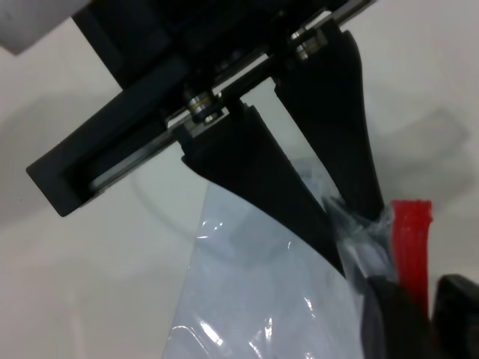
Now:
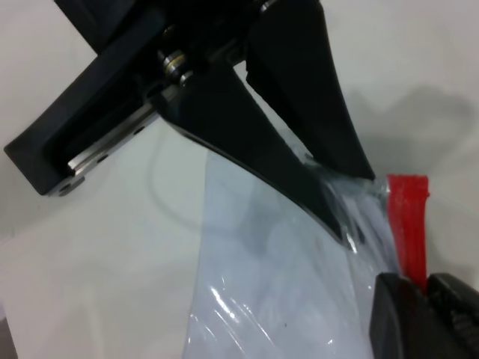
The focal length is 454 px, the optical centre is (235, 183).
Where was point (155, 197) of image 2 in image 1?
[148, 200]
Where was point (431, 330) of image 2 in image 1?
on the gripper
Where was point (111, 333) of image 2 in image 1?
[95, 342]
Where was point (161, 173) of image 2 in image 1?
[156, 175]
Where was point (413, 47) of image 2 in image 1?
[428, 62]
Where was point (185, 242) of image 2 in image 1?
[179, 250]
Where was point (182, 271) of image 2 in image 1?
[175, 280]
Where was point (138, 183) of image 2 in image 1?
[130, 184]
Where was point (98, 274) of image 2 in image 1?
[83, 278]
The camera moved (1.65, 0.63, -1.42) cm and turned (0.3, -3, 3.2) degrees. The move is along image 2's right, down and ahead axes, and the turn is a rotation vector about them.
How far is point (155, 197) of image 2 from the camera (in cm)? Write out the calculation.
Same point in image 1: (148, 200)
Lens distortion: small
With the camera's turn undone = (148, 200) rotated by (-0.3, 3, -3.2) degrees = (174, 206)
Disparity in x = 174 - 155 = 19 px
Pixels from centre = 174 - 235 = -61 px
Depth = (focal length * move right - pixels from centre * move ahead) / disparity = (454 * 1.65 - (-61) * (-1.42)) / 19 = (749.1 - 86.62) / 19 = 662.48 / 19 = 34.9 cm
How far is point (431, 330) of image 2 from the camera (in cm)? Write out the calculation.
Same point in image 1: it moves with the camera, so can't triangulate
Depth ≈ 9.5 cm
